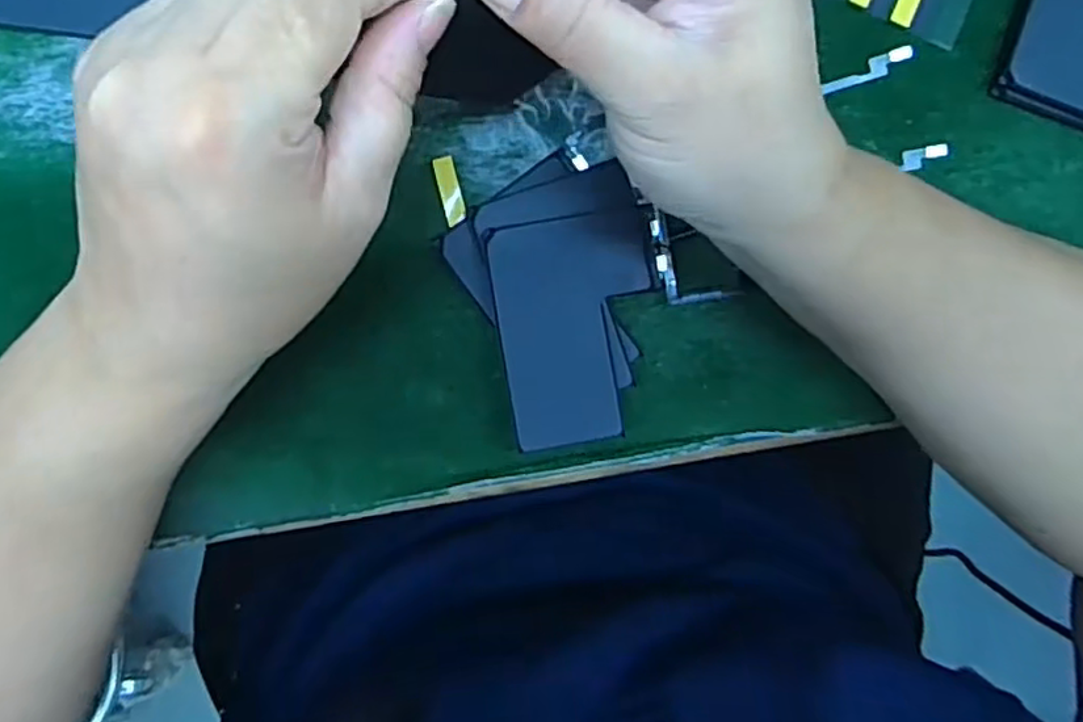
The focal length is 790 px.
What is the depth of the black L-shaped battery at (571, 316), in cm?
26.8
